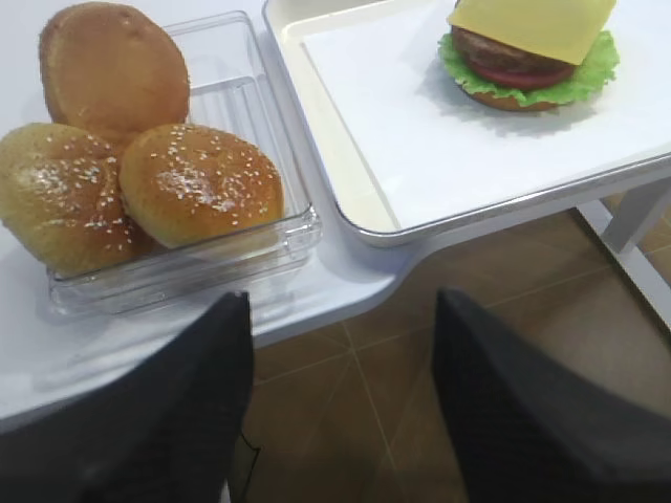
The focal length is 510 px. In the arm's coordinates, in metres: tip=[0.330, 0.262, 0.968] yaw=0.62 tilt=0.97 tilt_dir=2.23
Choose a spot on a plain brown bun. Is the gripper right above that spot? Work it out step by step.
Plain brown bun: at (115, 78)
Where the gripper would land: (353, 459)
Error right in the image ~ -0.140 m
Error up in the image ~ 0.209 m
Image right, in the arm's axes = (cos(yaw), sin(yaw)) = (cos(0.62), sin(0.62)) = (0.814, 0.581)
Image up, in the arm's axes = (-sin(yaw), cos(yaw)) = (-0.581, 0.814)
Move = error right * image right + error up * image up = -0.140 * (0.814, 0.581) + 0.209 * (-0.581, 0.814) = (-0.235, 0.089) m
Target = tip + move = (0.330, 0.262) + (-0.235, 0.089) = (0.095, 0.351) m
Length of the move = sqrt((-0.235)**2 + 0.089**2) = 0.251 m
Lined up (within 0.02 m)? 0.251 >= 0.02, so no
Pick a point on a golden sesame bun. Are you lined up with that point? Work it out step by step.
Golden sesame bun: at (196, 183)
Where the gripper would land: (353, 459)
Error right in the image ~ -0.078 m
Error up in the image ~ 0.125 m
Image right, in the arm's axes = (cos(yaw), sin(yaw)) = (cos(0.62), sin(0.62)) = (0.814, 0.581)
Image up, in the arm's axes = (-sin(yaw), cos(yaw)) = (-0.581, 0.814)
Move = error right * image right + error up * image up = -0.078 * (0.814, 0.581) + 0.125 * (-0.581, 0.814) = (-0.136, 0.056) m
Target = tip + move = (0.330, 0.262) + (-0.136, 0.056) = (0.194, 0.318) m
Length of the move = sqrt((-0.136)**2 + 0.056**2) = 0.147 m
Lined up (within 0.02 m)? 0.147 >= 0.02, so no
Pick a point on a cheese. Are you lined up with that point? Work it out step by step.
Cheese: at (560, 30)
Where the gripper would land: (353, 459)
Error right in the image ~ 0.139 m
Error up in the image ~ 0.245 m
Image right, in the arm's axes = (cos(yaw), sin(yaw)) = (cos(0.62), sin(0.62)) = (0.814, 0.581)
Image up, in the arm's axes = (-sin(yaw), cos(yaw)) = (-0.581, 0.814)
Move = error right * image right + error up * image up = 0.139 * (0.814, 0.581) + 0.245 * (-0.581, 0.814) = (-0.029, 0.280) m
Target = tip + move = (0.330, 0.262) + (-0.029, 0.280) = (0.301, 0.542) m
Length of the move = sqrt((-0.029)**2 + 0.280**2) = 0.281 m
Lined up (within 0.02 m)? 0.281 >= 0.02, so no
